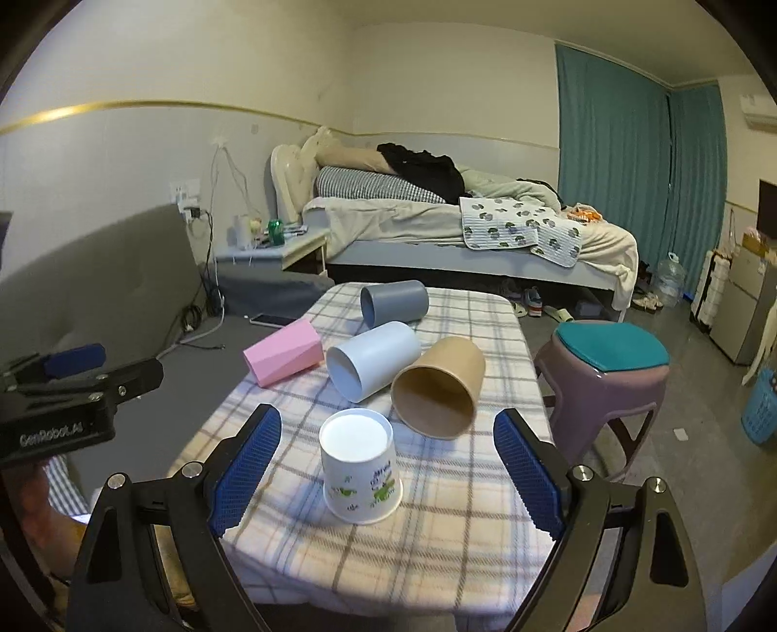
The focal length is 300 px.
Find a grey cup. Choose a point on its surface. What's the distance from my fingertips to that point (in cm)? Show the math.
Where the fingertips would meet: at (390, 409), depth ≈ 12.9 cm
Grey cup: at (403, 301), depth ≈ 48.0 cm
Ahead = object depth − fingertip depth = 48.0 − 12.9 = 35.1 cm
Right of the fingertips ≈ 2.3 cm
Down from the fingertips ≈ -7.7 cm
Straight-line distance = √(ahead² + right² + down²) = √(35.1² + 2.3² + (-7.7)²) = 36.0 cm
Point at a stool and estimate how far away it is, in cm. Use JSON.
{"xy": [605, 372], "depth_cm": 44.6}
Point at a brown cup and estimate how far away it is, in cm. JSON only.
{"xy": [435, 395], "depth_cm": 34.4}
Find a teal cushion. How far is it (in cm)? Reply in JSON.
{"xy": [602, 345], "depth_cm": 51.5}
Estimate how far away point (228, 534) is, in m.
0.185
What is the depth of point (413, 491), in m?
0.239
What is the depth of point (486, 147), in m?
2.400
